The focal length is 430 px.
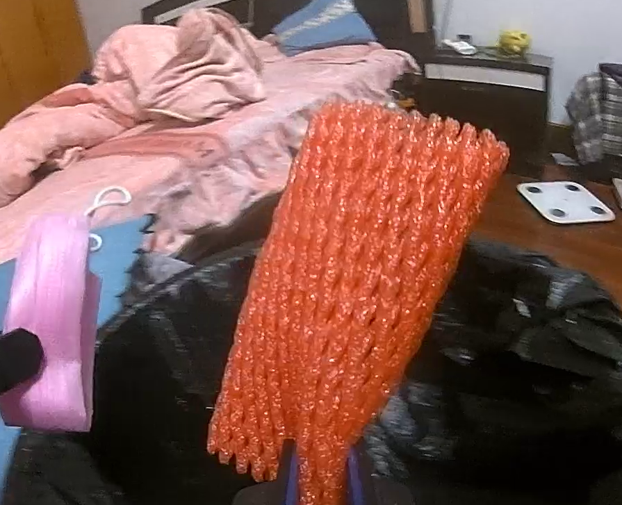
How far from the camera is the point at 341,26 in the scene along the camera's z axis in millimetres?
1704

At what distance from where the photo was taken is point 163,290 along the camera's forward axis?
293 millimetres

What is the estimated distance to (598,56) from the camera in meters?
1.380

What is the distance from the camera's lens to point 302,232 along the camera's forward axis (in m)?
0.116

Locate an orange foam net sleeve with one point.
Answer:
[356, 299]

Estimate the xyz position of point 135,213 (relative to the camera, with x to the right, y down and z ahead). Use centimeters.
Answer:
(-33.8, -8.7, 78.3)

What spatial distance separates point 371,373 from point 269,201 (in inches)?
37.83

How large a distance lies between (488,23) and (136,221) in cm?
179.5

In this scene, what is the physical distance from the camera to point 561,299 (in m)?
0.203

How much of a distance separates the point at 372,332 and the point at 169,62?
3.727 ft

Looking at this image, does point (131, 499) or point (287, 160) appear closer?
point (131, 499)

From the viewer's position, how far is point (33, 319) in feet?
0.443

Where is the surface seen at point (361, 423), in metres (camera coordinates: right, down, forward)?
(0.013, 0.043, 0.101)

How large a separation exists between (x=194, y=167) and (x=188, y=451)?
0.730m

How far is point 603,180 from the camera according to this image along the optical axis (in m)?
1.429

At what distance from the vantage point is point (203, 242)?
2.997ft

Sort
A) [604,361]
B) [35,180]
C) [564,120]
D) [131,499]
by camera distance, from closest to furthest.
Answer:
[604,361] < [131,499] < [35,180] < [564,120]

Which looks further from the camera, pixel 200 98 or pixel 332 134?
pixel 200 98
